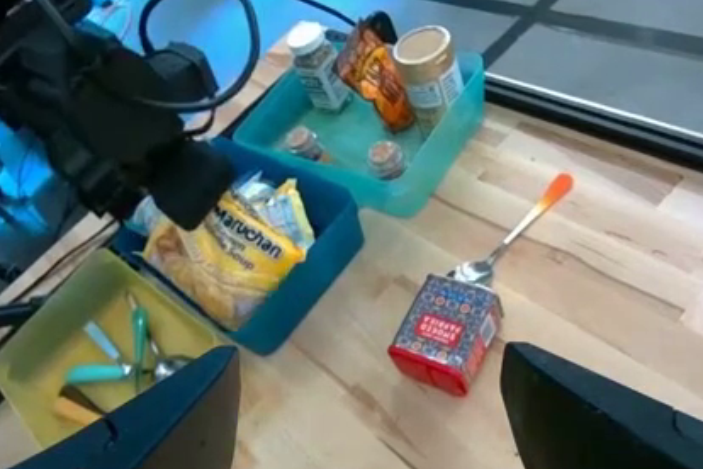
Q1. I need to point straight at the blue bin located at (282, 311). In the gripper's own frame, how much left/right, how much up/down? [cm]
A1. The in-plane displacement from the gripper axis to the blue bin located at (282, 311) amounts to 5.7 centimeters to the left and 16.0 centimeters down.

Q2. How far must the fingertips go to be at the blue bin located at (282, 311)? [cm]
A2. Distance is 42.5 centimeters.

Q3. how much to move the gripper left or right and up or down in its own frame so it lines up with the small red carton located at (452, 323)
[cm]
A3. Go 8.7 centimeters to the right and 13.4 centimeters down.

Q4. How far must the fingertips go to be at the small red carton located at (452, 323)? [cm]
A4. Distance is 34.9 centimeters.

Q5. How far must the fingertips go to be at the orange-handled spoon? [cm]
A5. Distance is 41.3 centimeters.

